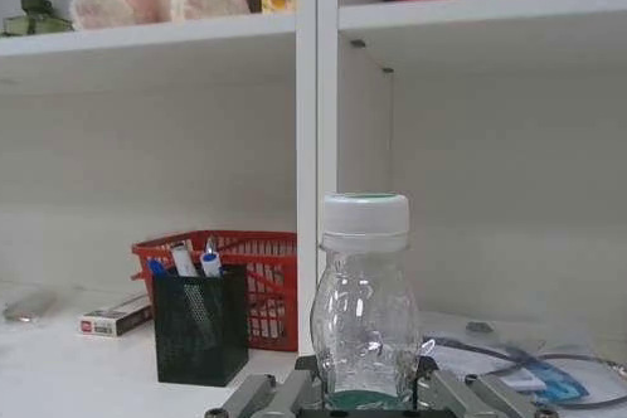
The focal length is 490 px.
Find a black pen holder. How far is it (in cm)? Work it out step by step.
Position in the image: (200, 316)
Edges: (200, 277), (204, 384)
Size in pixels = √((204 − 200)² + (384 − 277)²) = 107 px
True size ≈ 10.7 cm
Distance from the camera = focal length × true size / size in pixels = 490 × 10.7 / 107 = 49.0 cm
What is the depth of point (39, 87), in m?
0.721
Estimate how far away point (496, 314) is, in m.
0.651
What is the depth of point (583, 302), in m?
0.617
